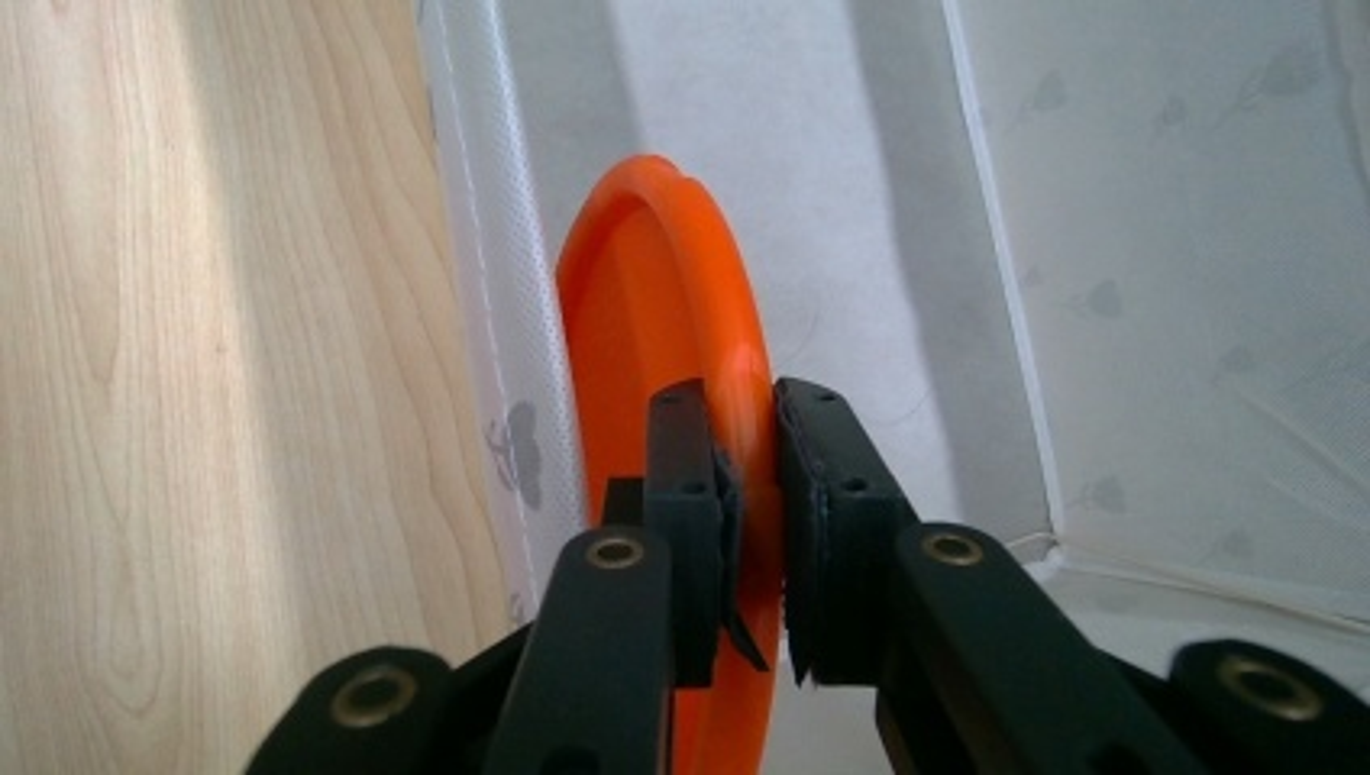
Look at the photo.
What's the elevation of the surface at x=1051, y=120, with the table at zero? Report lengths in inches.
1.6 inches.
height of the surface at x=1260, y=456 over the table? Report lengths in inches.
4.0 inches.
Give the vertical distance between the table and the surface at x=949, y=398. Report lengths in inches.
0.0 inches.
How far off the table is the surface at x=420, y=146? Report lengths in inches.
0.0 inches.
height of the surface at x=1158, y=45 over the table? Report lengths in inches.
3.8 inches.
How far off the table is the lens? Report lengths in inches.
12.0 inches.
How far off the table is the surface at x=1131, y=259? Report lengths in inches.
2.6 inches.
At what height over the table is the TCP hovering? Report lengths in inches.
7.8 inches.
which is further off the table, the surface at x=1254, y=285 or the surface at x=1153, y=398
The surface at x=1254, y=285.
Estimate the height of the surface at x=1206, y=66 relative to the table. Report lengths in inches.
4.4 inches.
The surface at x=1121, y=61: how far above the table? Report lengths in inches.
3.2 inches.
